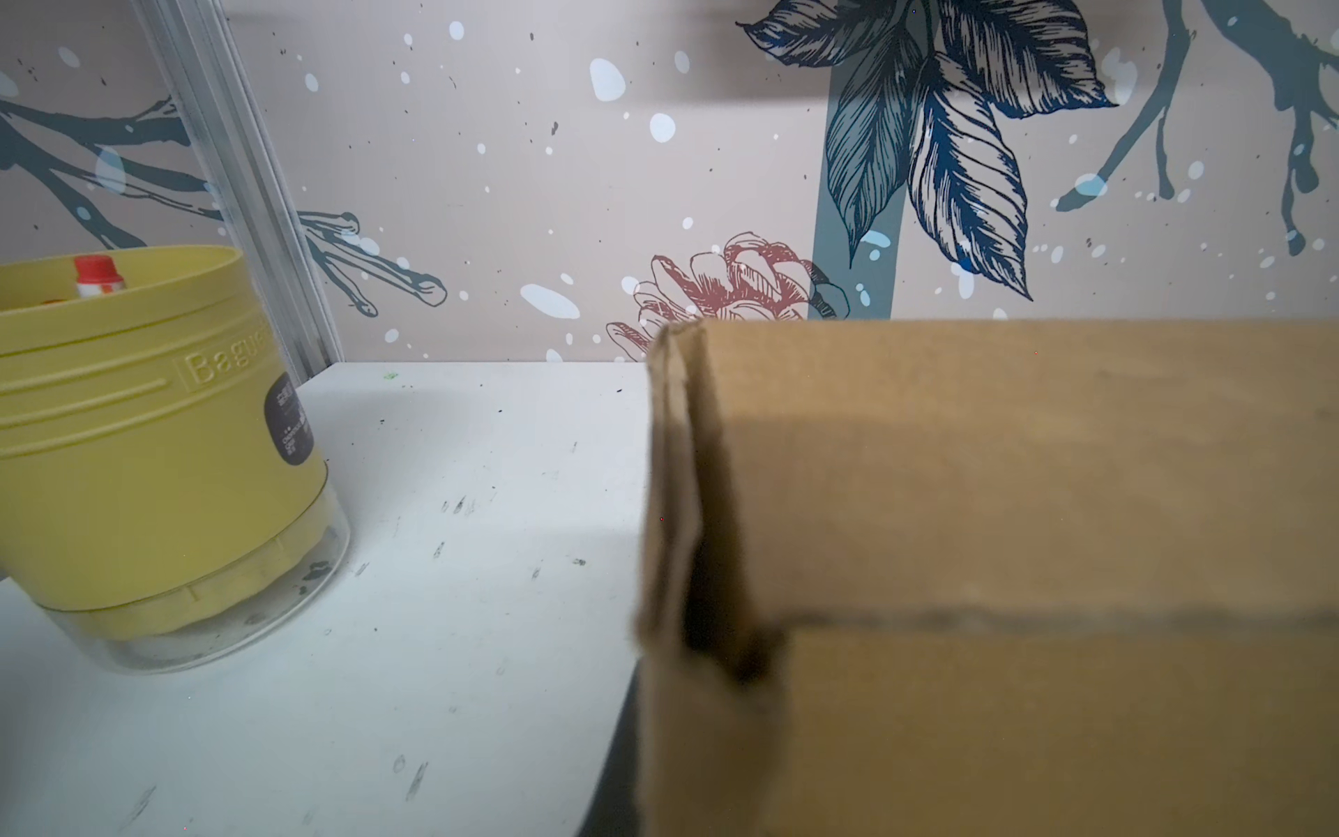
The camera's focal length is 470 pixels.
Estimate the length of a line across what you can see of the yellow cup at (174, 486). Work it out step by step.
Real size ~ 18.5 cm
Endpoints: (174, 247), (174, 667)
Size in pixels = 667 - 247 = 420 px
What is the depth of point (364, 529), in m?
0.289
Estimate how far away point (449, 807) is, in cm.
16.8
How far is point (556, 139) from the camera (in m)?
0.448
